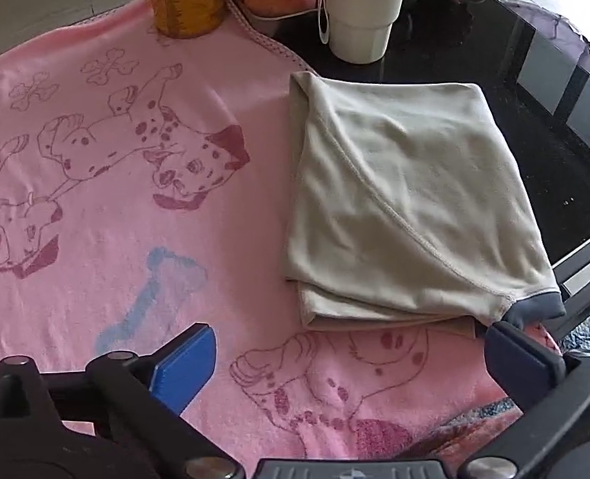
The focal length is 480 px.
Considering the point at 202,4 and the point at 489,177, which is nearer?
the point at 489,177

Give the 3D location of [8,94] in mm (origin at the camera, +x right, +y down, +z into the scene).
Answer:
(-342, -162, 473)

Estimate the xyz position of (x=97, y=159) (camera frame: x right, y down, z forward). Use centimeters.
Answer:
(-18.3, -7.1, 41.4)

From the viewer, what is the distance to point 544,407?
0.072 metres

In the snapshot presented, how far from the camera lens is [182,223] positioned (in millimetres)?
376

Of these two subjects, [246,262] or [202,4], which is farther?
[202,4]

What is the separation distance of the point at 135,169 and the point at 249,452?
0.839 feet

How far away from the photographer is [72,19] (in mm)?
1263

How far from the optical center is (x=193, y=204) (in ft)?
1.265

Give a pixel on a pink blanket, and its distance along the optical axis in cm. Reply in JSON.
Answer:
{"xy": [28, 173], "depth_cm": 40.8}

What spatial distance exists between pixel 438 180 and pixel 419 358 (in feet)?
0.477

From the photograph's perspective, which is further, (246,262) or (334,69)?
(334,69)

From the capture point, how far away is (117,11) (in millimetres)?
538

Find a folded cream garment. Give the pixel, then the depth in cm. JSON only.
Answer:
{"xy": [402, 205], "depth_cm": 35.8}

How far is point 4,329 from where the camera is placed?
31.6 centimetres

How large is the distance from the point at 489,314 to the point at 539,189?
16.6 cm

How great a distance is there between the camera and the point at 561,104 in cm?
46.8

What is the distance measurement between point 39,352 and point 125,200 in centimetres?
14.6

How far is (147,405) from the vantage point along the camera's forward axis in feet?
0.263
